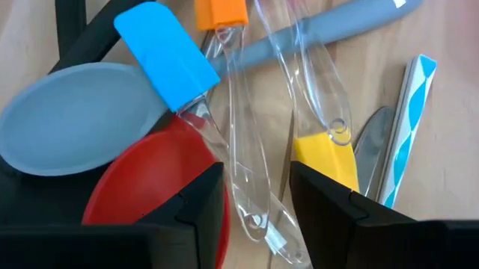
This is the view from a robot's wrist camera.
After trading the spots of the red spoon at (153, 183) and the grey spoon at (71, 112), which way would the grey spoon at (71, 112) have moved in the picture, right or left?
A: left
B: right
B: right
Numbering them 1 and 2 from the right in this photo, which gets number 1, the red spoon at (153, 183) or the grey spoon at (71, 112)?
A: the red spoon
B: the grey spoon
A: the red spoon
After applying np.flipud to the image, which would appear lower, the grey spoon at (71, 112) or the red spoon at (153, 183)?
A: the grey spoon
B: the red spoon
A: the grey spoon
